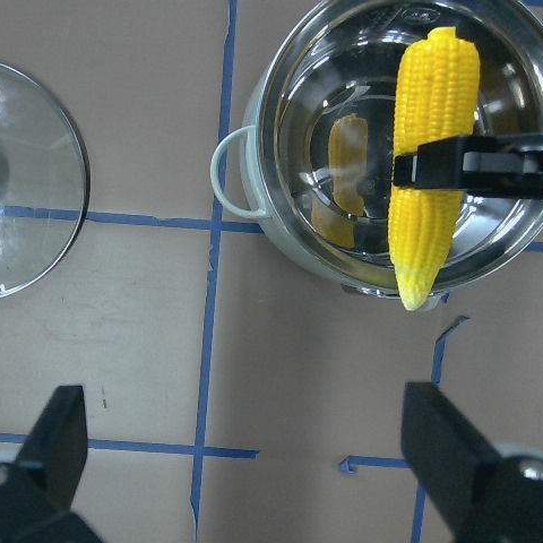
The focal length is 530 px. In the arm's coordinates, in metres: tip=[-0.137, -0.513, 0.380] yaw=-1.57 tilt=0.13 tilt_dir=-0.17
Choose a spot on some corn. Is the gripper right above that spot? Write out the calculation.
Corn: pixel (438, 82)
Where the gripper would land: (217, 279)
Offset right in the picture ≈ 0.134 m
Offset up in the picture ≈ 0.140 m
Picture right, in the arm's axes = (cos(yaw), sin(yaw)) = (cos(-1.57), sin(-1.57)) = (0.001, -1.000)
Picture up, in the arm's axes = (-sin(yaw), cos(yaw)) = (1.000, 0.001)
Move = offset right · picture right + offset up · picture up = 0.134 · (0.001, -1.000) + 0.140 · (1.000, 0.001) = (0.140, -0.134) m
Target = tip + move = (-0.137, -0.513) + (0.140, -0.134) = (0.003, -0.647) m
Distance to move = √(0.140² + (-0.134)²) = 0.194 m
Lined up (within 0.02 m)? 0.194 ≥ 0.02, so no
